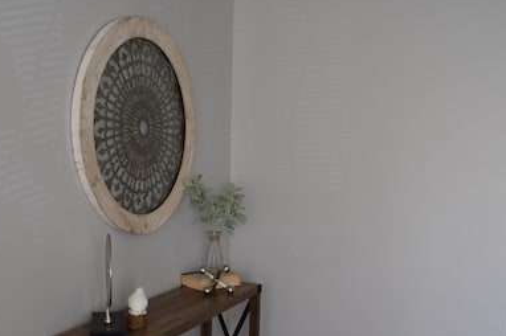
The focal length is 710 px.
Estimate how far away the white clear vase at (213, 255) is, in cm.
326.4
